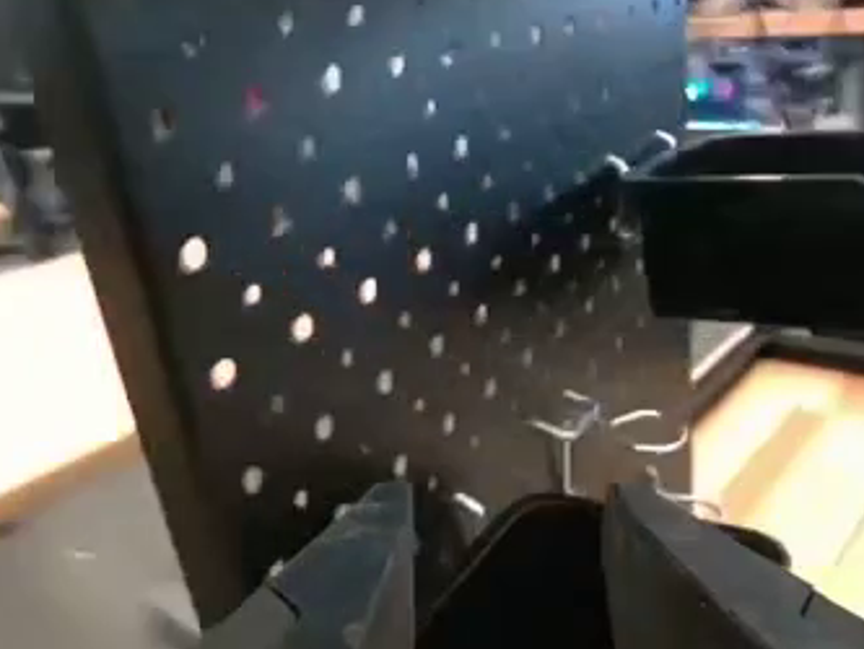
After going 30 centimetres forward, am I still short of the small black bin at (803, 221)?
no

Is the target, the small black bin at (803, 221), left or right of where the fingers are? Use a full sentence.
Relative to my fingers, the small black bin at (803, 221) is on my right.

